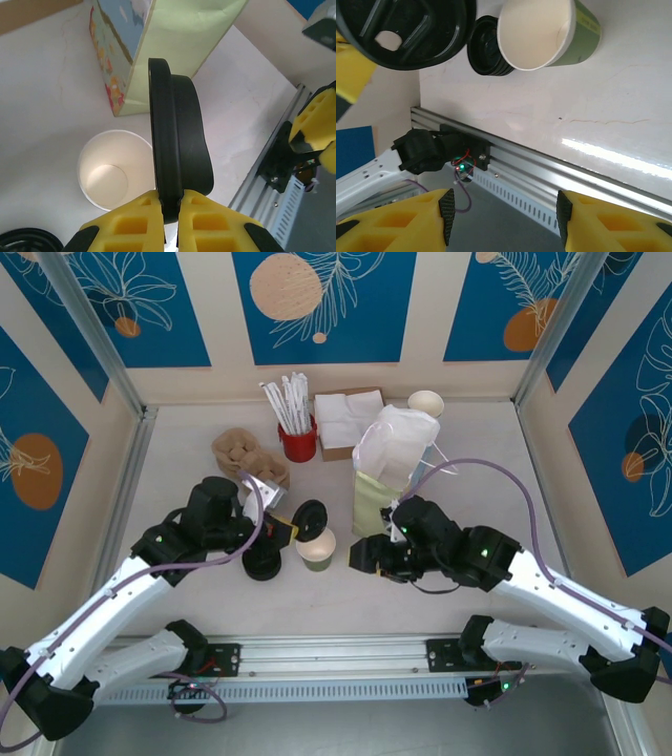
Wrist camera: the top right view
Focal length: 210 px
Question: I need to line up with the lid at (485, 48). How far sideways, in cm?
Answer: 3.4 left

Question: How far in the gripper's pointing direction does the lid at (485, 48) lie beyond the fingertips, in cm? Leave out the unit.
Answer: 29.6

